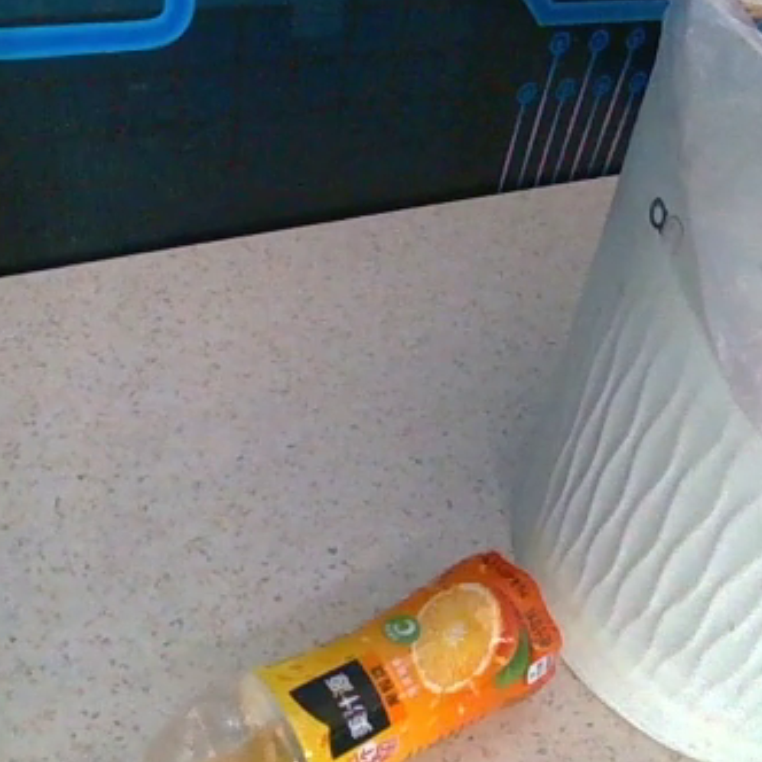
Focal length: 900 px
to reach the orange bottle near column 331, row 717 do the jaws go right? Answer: No
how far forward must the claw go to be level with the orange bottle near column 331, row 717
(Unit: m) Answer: 0.159 metres along the approach axis.
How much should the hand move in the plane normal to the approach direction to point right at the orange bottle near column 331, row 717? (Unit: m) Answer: You'd move 0.029 metres left and 0.206 metres down.
